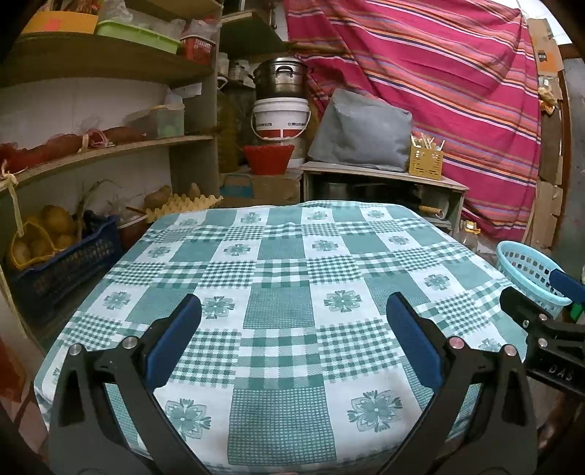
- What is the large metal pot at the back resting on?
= The metal pot is on top of a white bucket.
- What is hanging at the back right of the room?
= A red striped cloth
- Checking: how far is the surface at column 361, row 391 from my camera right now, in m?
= 0.151
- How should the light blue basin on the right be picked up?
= Grip it firmly by the rim and keep it level in case there is something inside.
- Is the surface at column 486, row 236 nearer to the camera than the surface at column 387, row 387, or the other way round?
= surface at column 387, row 387
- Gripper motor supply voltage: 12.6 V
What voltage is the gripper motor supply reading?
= The gripper motor supply is reading 12.6 V.
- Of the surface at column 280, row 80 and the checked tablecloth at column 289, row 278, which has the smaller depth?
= checked tablecloth at column 289, row 278
